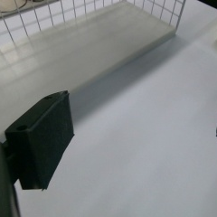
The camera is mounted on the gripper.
Which one is farther, camera-wise: the spot at pixel 144,182 or the spot at pixel 67,20? The spot at pixel 67,20, it's more distant.
What is the distance between the camera and the spot at pixel 151,12? Close to 16.8 inches.
Looking at this photo, what's the depth of the spot at pixel 44,93? 10.9 inches or so.
Would the spot at pixel 24,61 be more than 9.2 inches from the camera in this shot? Reply YES or NO. YES
